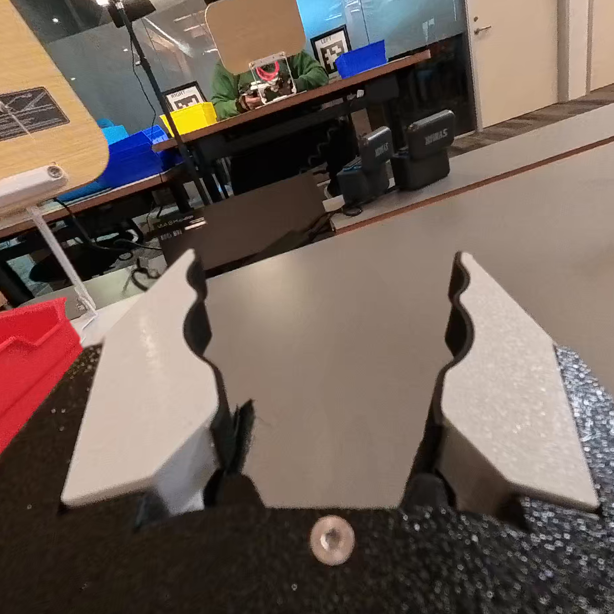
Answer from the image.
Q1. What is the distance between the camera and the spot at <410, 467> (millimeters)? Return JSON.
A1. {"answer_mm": 175}

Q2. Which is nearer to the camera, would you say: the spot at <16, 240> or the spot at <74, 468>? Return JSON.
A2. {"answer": "spot at <74, 468>"}

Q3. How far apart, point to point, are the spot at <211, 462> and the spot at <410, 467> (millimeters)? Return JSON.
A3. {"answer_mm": 129}

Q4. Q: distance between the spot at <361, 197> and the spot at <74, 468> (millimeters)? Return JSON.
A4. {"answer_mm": 505}

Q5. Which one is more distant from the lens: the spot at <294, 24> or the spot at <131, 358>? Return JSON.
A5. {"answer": "spot at <294, 24>"}

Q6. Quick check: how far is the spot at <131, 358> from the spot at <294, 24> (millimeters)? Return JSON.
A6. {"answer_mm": 1684}

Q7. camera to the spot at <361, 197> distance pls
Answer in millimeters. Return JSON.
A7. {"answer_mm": 519}

